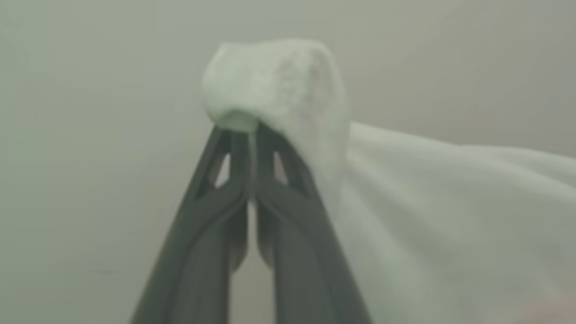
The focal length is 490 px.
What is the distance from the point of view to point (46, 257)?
1.066 feet

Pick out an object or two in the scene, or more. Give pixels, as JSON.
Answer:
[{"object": "white sleeve", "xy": [280, 88]}]

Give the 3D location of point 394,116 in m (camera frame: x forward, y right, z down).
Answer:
(0.293, 0.062, -0.028)

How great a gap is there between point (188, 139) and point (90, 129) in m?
0.059

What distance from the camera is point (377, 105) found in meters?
0.289

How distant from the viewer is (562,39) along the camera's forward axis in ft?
1.167

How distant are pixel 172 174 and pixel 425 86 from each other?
164 millimetres

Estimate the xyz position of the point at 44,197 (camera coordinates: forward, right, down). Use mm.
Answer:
(306, -152, 22)

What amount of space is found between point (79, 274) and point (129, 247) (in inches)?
1.61

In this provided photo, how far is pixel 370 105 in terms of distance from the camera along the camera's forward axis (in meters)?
0.289

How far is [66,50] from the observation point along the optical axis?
267mm

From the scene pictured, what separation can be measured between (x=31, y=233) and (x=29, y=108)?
0.284 feet

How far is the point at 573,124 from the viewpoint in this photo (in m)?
0.333

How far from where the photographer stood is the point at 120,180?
0.304 meters

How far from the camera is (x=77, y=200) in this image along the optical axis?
1.011 ft
